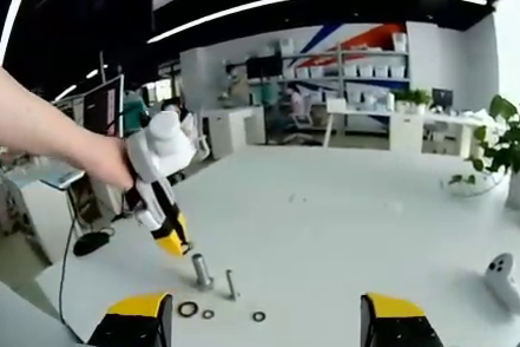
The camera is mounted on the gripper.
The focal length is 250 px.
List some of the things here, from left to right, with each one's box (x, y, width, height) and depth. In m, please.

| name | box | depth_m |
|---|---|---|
| metal bolt | [192, 254, 21, 36] | 0.388 |
| white desk | [200, 106, 66, 53] | 3.632 |
| office chair | [282, 94, 34, 50] | 4.402 |
| white desk | [323, 107, 173, 52] | 2.506 |

